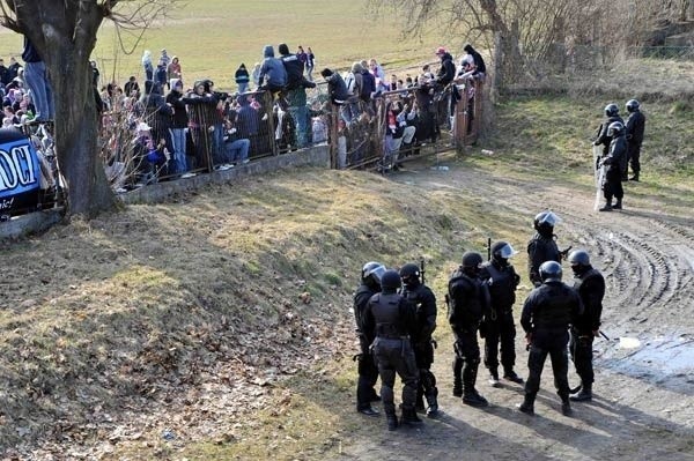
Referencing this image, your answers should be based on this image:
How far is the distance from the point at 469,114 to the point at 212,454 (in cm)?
1796

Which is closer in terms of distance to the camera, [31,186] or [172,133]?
[31,186]

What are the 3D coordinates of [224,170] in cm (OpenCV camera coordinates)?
(-228, -112, 1959)

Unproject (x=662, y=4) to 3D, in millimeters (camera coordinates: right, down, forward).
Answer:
(10537, -7579, 35125)

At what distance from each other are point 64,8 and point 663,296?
10100 mm

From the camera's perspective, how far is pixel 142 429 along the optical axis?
11.3 metres

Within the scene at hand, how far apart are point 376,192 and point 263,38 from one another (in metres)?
41.5

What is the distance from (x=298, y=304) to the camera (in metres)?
15.1

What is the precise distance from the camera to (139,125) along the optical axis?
1775cm

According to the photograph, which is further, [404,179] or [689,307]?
[404,179]

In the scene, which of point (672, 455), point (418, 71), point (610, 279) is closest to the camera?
point (672, 455)

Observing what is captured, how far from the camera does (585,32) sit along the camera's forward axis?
3294cm

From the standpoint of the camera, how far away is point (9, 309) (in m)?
12.6

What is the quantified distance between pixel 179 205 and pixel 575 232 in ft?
25.1

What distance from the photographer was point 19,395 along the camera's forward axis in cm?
1105

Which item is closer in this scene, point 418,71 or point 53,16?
point 53,16

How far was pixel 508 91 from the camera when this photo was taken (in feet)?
102

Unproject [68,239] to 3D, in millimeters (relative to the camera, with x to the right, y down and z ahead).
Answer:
(-3990, 133, 15070)

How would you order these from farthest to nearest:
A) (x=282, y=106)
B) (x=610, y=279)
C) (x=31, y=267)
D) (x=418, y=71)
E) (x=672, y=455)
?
(x=418, y=71), (x=282, y=106), (x=610, y=279), (x=31, y=267), (x=672, y=455)

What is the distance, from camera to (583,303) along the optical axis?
1234 cm

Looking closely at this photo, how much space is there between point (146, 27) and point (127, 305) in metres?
4.33

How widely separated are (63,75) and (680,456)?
10.0m

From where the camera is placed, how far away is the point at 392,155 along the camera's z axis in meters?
24.5
